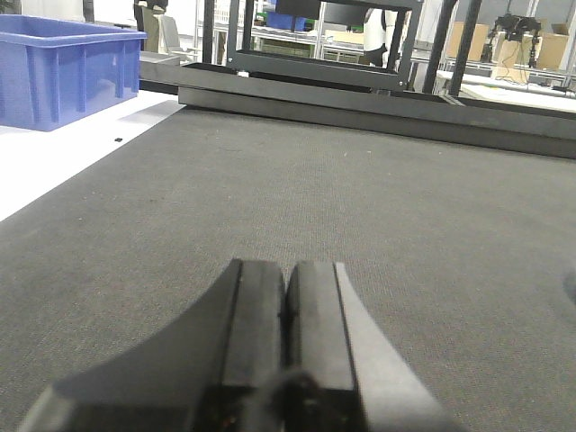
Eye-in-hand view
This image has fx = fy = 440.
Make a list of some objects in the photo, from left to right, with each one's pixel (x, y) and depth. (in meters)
blue plastic bin: [55, 74], 0.805 m
black metal frame: [470, 121], 0.996 m

